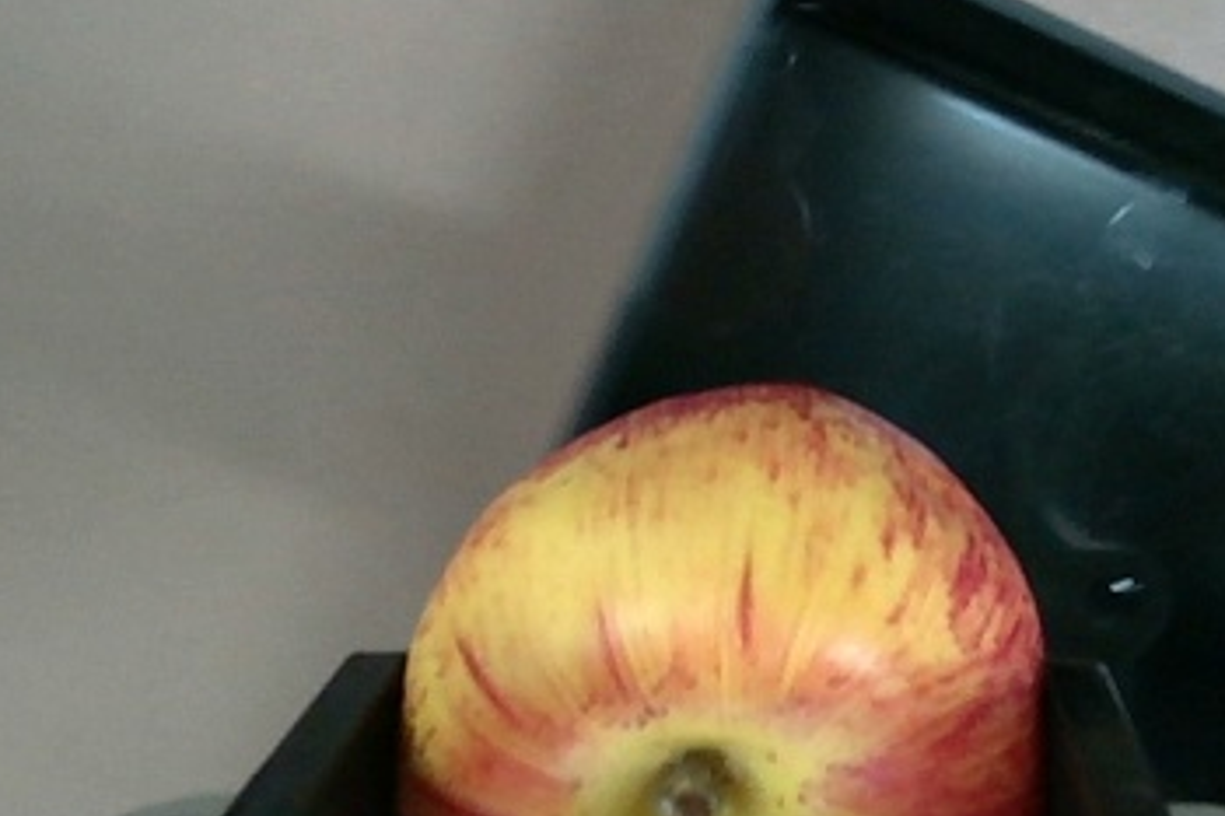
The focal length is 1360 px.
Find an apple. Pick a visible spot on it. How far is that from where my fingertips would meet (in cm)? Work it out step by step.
Where the fingertips would meet: pixel (724, 770), depth ≈ 16.4 cm
Apple: pixel (722, 786), depth ≈ 12.8 cm
Ahead = object depth - fingertip depth = 12.8 - 16.4 = -3.6 cm
Right of the fingertips ≈ 0.2 cm
Down from the fingertips ≈ -1.2 cm
Straight-line distance = √(ahead² + right² + down²) = √((-3.6)² + 0.2² + (-1.2)²) = 3.8 cm
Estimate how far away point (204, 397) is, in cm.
33.9
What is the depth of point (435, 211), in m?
0.336
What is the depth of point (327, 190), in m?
0.333
